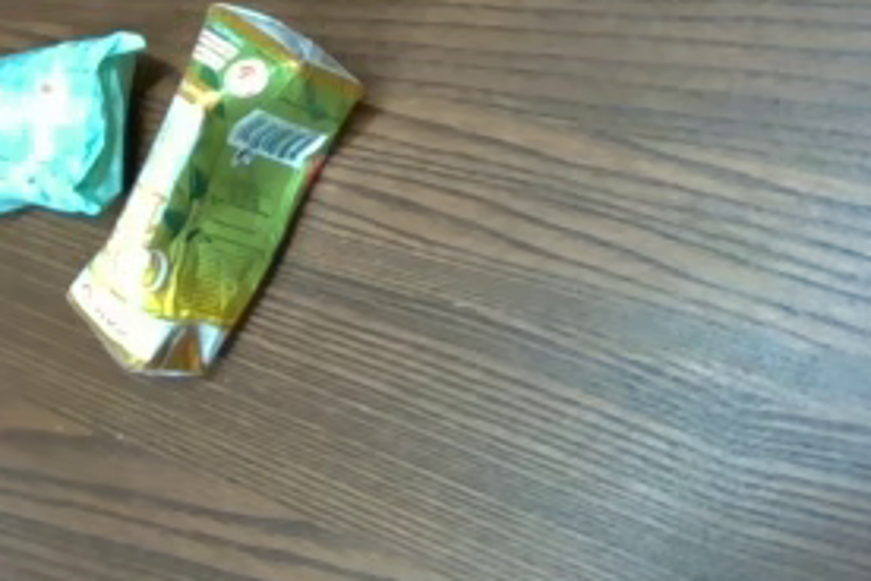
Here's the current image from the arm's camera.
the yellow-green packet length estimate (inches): 5.3
